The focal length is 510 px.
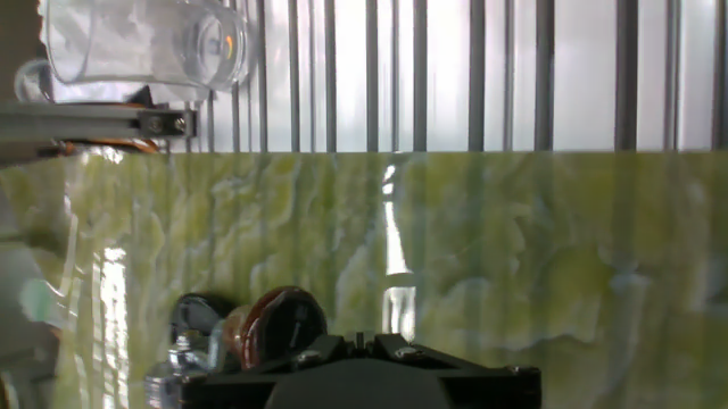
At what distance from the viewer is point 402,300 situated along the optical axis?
34.0 centimetres

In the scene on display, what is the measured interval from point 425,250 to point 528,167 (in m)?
0.08

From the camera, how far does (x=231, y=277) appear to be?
467mm

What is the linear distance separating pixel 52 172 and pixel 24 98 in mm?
101

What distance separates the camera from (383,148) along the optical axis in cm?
34.6

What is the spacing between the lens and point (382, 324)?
1.153ft

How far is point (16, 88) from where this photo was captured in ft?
2.08

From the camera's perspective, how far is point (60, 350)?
0.76m

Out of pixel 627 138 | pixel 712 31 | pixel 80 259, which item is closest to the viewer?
pixel 712 31

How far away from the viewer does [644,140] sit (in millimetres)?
243

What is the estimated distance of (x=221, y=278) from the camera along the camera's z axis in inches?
18.85

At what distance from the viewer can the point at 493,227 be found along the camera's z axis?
294 millimetres

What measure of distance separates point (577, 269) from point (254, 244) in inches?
10.73

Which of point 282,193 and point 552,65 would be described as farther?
point 282,193

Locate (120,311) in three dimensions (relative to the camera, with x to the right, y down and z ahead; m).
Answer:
(-0.299, 0.136, 0.624)

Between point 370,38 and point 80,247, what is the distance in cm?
54.4

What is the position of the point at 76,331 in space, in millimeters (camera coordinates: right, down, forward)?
(-401, 182, 713)

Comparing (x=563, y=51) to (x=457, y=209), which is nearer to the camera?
(x=563, y=51)

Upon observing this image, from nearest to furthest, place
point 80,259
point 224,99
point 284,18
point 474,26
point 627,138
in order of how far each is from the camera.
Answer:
point 627,138, point 474,26, point 284,18, point 224,99, point 80,259

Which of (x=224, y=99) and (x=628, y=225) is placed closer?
(x=628, y=225)

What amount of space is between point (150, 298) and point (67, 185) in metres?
0.23

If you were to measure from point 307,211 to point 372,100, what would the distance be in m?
0.10

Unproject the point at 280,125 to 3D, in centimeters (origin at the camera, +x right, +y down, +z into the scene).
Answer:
(-7.0, -6.0, 41.6)
